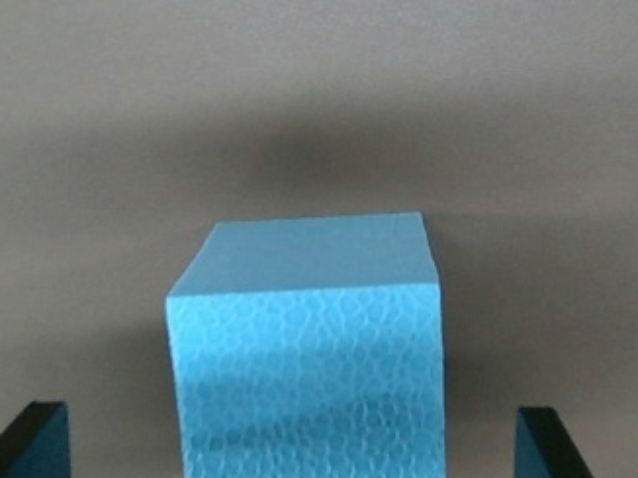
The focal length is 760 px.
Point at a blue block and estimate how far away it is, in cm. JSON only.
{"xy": [304, 322], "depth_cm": 15.1}
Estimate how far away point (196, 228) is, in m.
0.211
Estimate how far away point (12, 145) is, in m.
0.208
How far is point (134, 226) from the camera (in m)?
0.211
